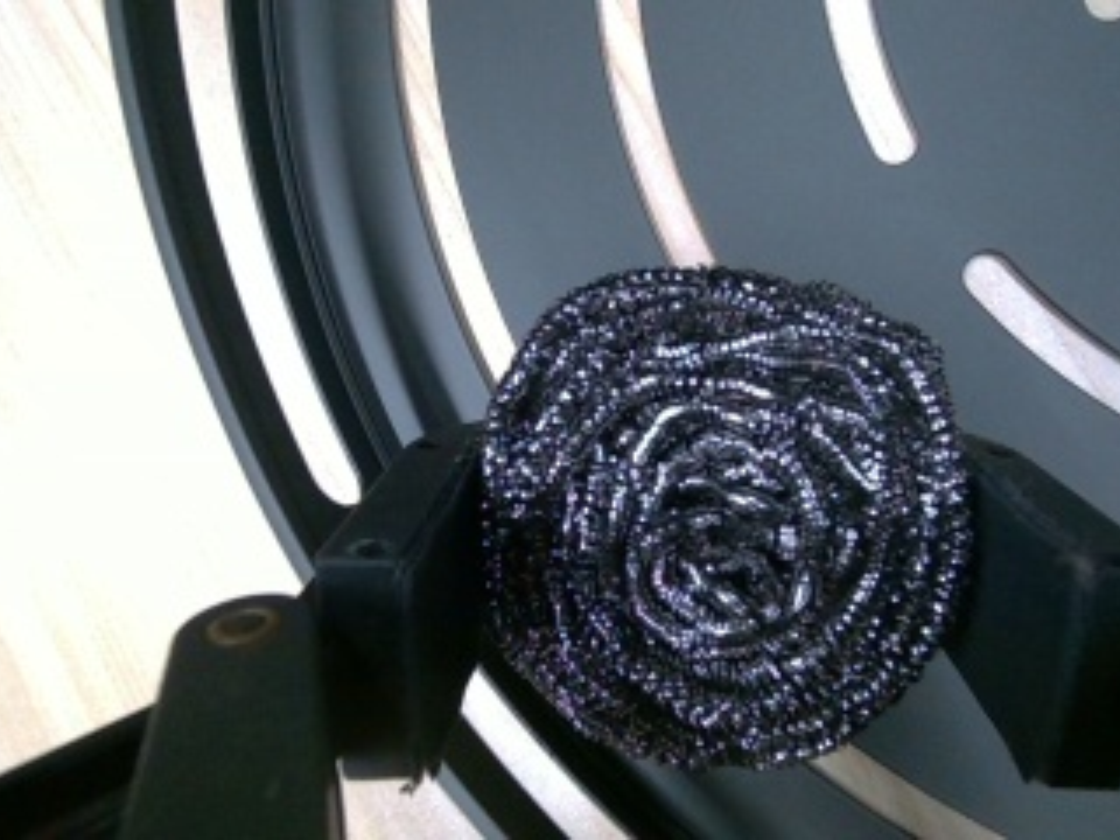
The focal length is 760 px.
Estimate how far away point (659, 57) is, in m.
0.139
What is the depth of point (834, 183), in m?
0.135
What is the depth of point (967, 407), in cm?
13.2
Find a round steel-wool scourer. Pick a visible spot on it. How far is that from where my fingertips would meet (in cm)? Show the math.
Where the fingertips would meet: at (689, 463), depth ~ 11.2 cm
Round steel-wool scourer: at (729, 516), depth ~ 6.6 cm
Ahead = object depth - fingertip depth = 6.6 - 11.2 = -4.6 cm
Right of the fingertips ~ 0.0 cm
Down from the fingertips ~ 0.2 cm
Distance = sqrt(ahead**2 + right**2 + down**2) = sqrt((-4.6)**2 + 0.0**2 + 0.2**2) = 4.6 cm
